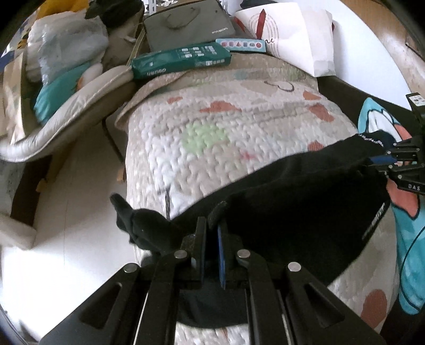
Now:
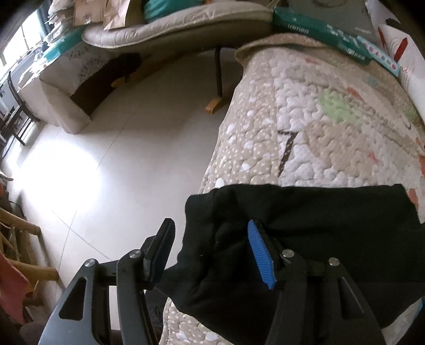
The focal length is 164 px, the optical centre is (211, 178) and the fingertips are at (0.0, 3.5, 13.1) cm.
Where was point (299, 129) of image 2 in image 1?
[171, 182]
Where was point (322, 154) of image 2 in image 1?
[193, 190]
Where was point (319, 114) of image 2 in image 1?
[183, 157]
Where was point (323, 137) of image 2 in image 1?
[190, 175]
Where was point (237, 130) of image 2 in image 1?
[135, 204]
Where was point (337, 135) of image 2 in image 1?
[202, 165]
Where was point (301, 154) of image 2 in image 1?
[177, 201]
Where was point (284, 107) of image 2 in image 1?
[156, 167]
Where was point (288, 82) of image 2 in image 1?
[155, 141]
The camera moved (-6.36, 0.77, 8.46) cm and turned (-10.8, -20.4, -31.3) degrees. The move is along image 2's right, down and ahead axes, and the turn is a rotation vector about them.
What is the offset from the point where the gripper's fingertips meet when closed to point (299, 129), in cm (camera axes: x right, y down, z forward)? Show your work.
In image 1: (171, 182)
Lens distortion: too large to triangulate
Estimated depth: about 17.2 cm
Right of the camera: about 10.7 cm
Down from the camera: about -6.0 cm
From the fingertips = (right, down, depth) - fingertips = (10.7, -6.0, 17.2) - (0.0, 3.5, 13.1) = (10.7, -9.5, 4.1) cm
Between the fingers? no
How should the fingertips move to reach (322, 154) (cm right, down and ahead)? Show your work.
In image 1: (193, 190)
Lens distortion: too large to triangulate
Estimated depth: about 15.2 cm
Right of the camera: about 12.5 cm
Down from the camera: about -2.7 cm
From the fingertips = (right, down, depth) - fingertips = (12.5, -2.7, 15.2) - (0.0, 3.5, 13.1) = (12.5, -6.2, 2.1) cm
Between the fingers? no
